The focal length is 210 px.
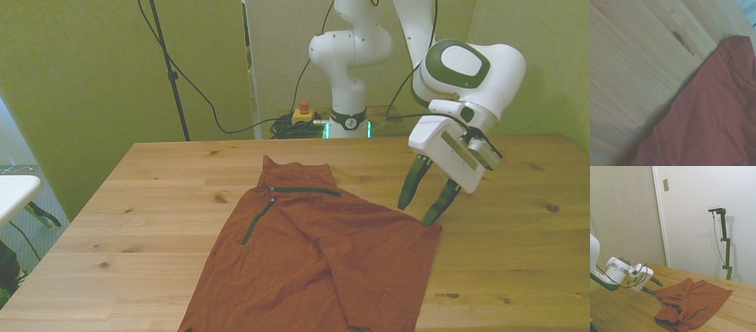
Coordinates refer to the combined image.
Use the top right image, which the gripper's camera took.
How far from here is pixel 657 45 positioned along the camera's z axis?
0.202 m

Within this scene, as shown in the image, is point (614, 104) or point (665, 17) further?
point (665, 17)

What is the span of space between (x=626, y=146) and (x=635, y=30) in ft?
0.324

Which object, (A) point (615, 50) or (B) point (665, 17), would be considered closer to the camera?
(A) point (615, 50)

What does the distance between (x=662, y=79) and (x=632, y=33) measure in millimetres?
48

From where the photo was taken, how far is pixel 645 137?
0.531ft

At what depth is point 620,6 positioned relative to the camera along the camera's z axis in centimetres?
17.8

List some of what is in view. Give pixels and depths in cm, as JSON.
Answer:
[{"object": "wood knot", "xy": [679, 38], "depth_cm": 23.3}]

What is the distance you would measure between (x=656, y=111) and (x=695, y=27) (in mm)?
137

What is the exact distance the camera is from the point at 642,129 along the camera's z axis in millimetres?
161

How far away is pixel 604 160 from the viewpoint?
0.132m

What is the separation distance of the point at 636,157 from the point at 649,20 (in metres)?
0.126

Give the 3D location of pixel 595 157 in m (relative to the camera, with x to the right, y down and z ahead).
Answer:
(-0.047, 0.046, 0.128)

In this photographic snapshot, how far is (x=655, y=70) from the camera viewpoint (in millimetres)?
190

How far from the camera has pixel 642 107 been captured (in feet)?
0.550

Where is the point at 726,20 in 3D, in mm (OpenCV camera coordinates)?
(87, -103, 353)

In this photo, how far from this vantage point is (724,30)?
13.27 inches
